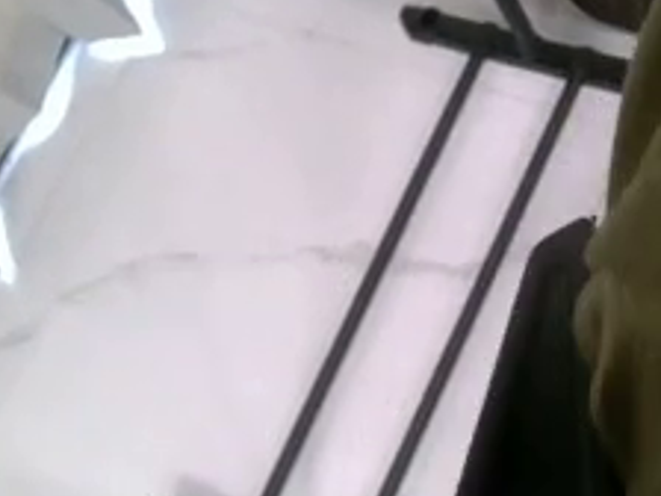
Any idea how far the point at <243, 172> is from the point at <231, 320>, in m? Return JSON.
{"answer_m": 0.215}
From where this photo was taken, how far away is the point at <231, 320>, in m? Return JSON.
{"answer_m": 1.336}
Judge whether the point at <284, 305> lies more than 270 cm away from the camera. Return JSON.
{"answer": false}
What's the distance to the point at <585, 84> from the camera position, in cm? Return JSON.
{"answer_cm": 119.1}
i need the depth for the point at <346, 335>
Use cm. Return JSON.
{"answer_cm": 123.7}
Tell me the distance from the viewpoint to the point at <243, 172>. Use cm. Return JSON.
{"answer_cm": 140.8}
